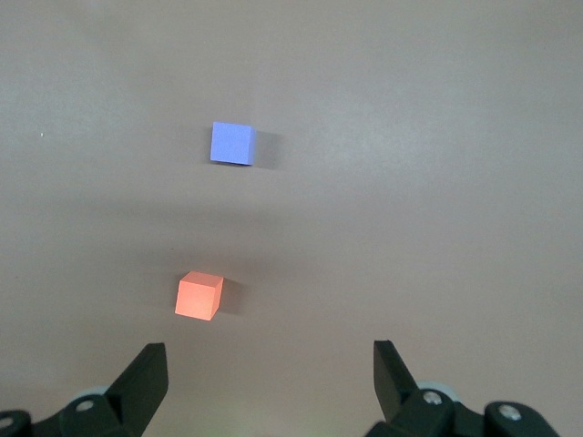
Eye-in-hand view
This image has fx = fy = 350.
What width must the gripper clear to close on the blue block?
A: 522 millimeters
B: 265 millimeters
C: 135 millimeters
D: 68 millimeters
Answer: D
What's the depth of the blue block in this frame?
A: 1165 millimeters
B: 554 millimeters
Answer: B
